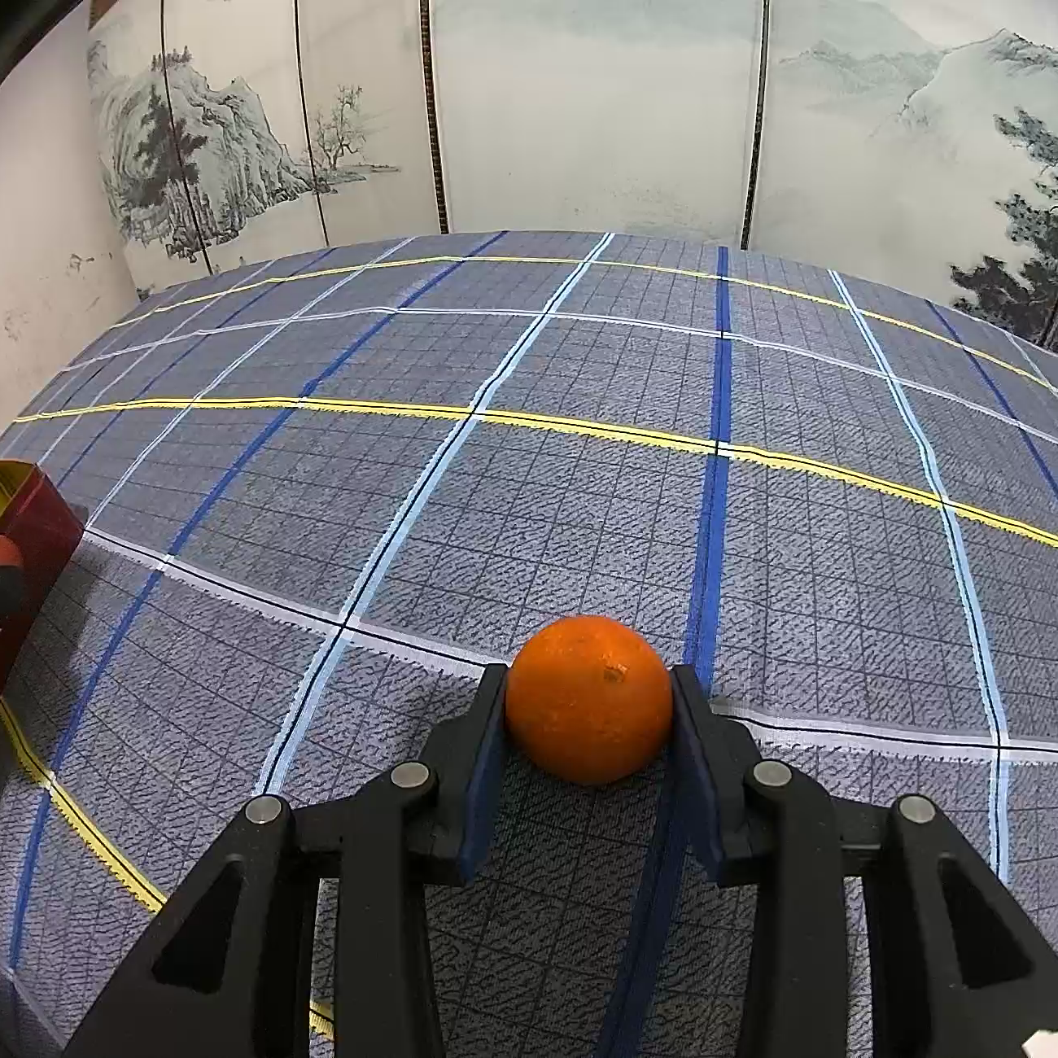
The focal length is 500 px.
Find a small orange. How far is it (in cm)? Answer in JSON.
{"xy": [588, 692], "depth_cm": 9.8}
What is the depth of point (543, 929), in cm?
8.9
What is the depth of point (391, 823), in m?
0.064
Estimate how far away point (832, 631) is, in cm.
13.8
